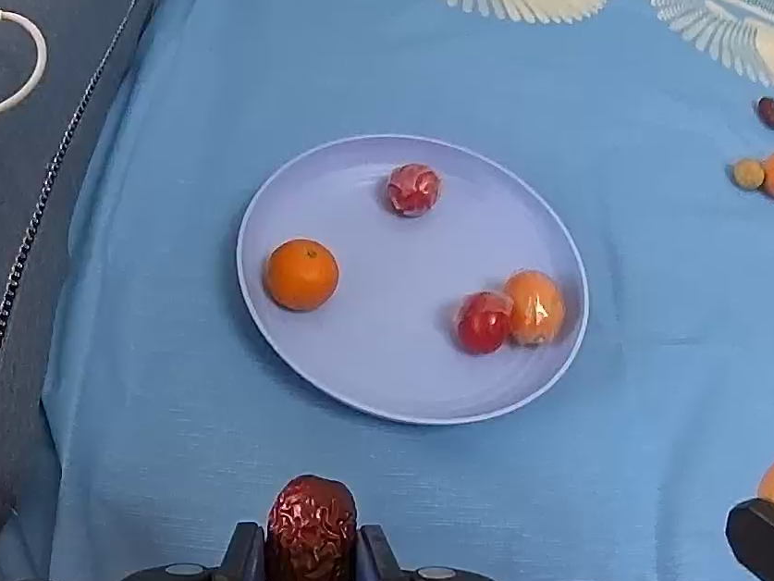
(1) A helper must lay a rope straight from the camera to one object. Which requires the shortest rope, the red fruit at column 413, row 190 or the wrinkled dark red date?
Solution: the wrinkled dark red date
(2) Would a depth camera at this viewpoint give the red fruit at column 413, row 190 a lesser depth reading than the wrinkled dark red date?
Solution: no
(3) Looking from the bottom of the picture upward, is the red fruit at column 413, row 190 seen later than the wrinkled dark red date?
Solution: yes
